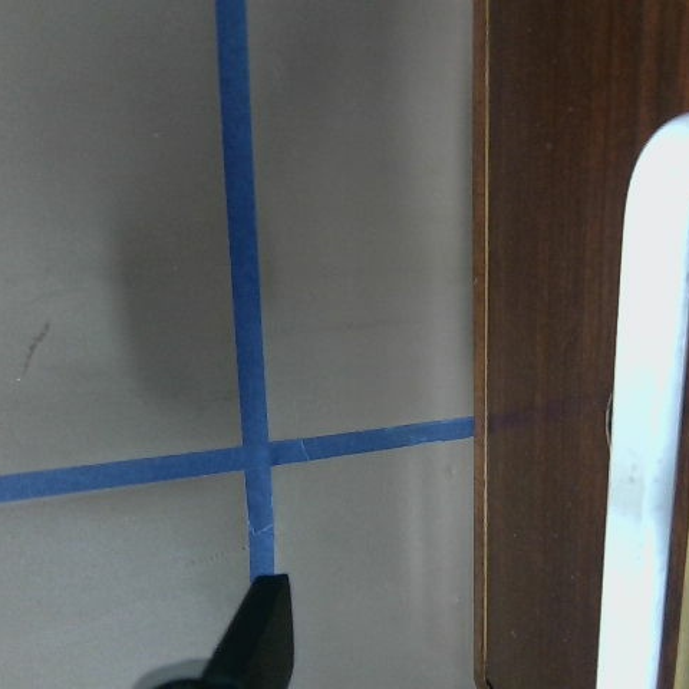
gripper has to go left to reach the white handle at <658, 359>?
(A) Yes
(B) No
(B)
